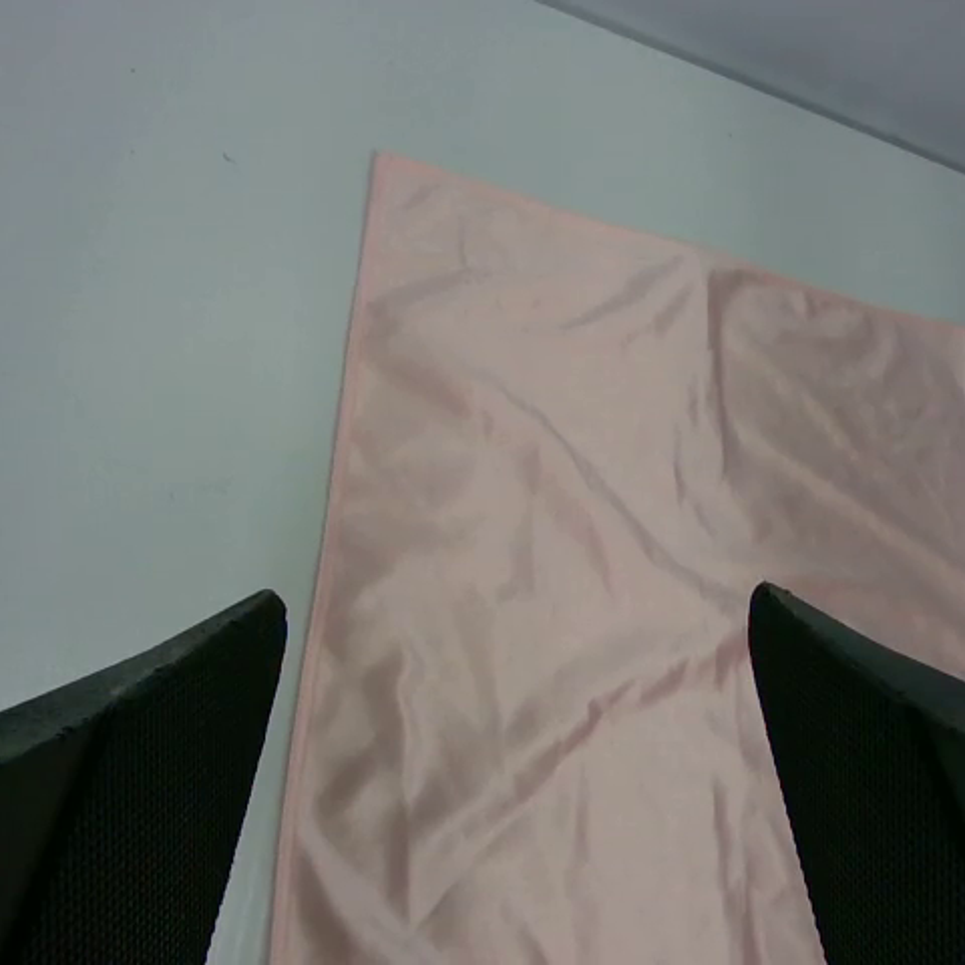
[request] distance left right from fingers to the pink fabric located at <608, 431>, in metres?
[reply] right 0.056
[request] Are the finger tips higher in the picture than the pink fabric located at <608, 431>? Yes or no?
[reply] no
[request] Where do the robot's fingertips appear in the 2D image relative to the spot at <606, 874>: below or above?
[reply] above
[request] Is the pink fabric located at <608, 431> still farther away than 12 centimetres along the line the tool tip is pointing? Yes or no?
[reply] yes
